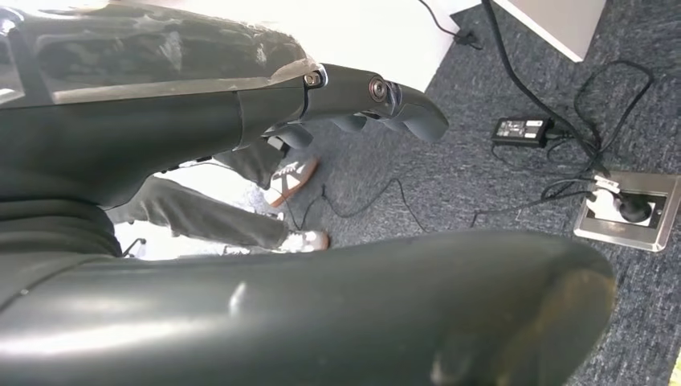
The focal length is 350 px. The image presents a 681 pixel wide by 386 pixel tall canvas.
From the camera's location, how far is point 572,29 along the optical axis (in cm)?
63.9
